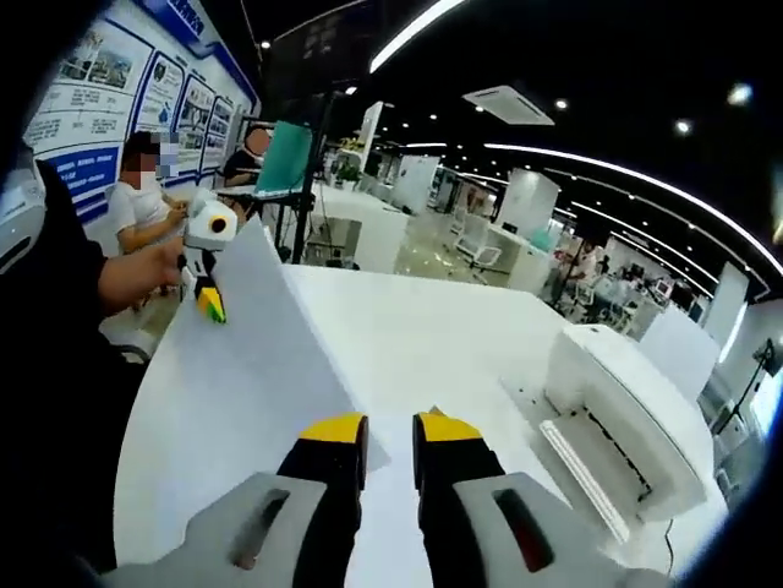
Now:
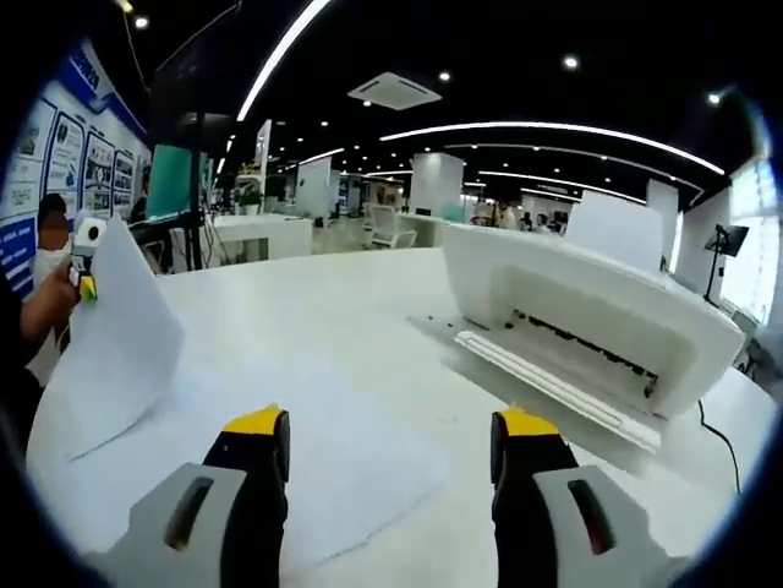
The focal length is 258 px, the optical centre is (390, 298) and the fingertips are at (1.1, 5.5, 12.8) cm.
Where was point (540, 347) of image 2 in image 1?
[589, 440]
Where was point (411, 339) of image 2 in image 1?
[500, 405]
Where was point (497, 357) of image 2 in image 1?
[561, 448]
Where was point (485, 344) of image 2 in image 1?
[557, 435]
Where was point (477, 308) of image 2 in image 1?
[558, 396]
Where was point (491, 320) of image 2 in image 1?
[564, 408]
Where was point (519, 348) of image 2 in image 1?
[575, 438]
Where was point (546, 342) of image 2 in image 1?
[594, 436]
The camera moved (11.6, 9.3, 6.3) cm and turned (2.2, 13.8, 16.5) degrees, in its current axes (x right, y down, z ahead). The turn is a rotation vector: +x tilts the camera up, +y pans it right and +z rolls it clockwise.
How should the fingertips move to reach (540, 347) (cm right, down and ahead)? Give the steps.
Match in image 1: (589, 440)
Lens distortion: too large to triangulate
Depth by eye: about 29.5 cm
Right of the camera: about 19.8 cm
Down from the camera: about 6.5 cm
From the fingertips = (right, down, depth) - fingertips = (19.8, 6.5, 29.5) - (1.1, 5.5, 12.8) = (18.7, 1.0, 16.7) cm
Between the fingers? no
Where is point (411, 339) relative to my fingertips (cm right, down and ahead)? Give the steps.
Match in image 1: (500, 405)
Lens distortion: too large to triangulate
Depth by eye: about 32.7 cm
Right of the camera: about 2.7 cm
Down from the camera: about 5.4 cm
From the fingertips = (right, down, depth) - fingertips = (2.7, 5.4, 32.7) - (1.1, 5.5, 12.8) = (1.6, -0.1, 19.9) cm
Between the fingers? no
